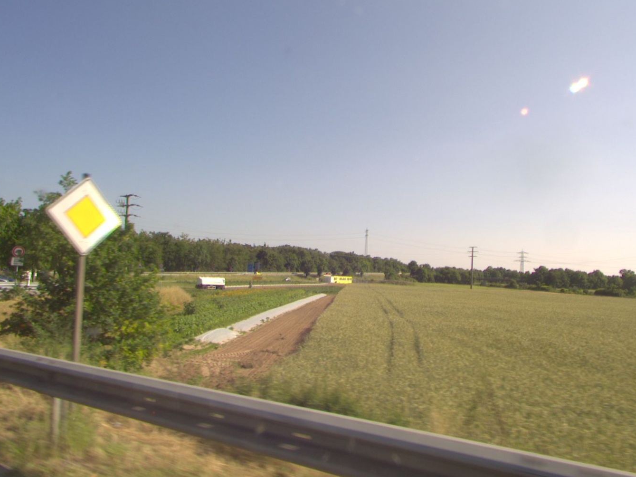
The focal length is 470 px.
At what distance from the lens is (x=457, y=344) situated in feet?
79.8

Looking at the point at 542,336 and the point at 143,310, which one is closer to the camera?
the point at 143,310

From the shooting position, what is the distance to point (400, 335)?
27.3 metres

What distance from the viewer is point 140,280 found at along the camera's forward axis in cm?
1315

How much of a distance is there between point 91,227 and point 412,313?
4196cm

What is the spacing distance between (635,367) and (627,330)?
19139mm

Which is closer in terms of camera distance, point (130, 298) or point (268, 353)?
point (130, 298)

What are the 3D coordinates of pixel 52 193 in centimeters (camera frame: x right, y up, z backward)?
(-682, 111, -1226)

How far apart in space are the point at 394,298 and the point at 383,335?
137 ft

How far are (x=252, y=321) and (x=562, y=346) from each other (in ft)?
79.7

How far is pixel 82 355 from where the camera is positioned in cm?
976

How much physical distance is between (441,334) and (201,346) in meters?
14.5

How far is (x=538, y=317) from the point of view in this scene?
44880mm

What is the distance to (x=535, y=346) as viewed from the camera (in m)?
24.6

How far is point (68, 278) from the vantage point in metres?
11.4

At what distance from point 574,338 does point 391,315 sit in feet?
52.2

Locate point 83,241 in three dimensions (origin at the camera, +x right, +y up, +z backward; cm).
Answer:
(-251, -3, -506)

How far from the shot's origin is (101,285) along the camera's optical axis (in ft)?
41.2

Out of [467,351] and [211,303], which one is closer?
[467,351]

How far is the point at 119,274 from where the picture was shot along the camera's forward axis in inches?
471

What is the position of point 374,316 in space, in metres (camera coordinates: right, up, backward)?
(4.69, -6.25, -38.36)

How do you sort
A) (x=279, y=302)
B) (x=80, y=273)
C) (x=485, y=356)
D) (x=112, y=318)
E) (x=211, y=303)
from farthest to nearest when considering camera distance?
(x=279, y=302), (x=211, y=303), (x=485, y=356), (x=112, y=318), (x=80, y=273)

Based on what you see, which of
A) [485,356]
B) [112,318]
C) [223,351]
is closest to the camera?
[112,318]
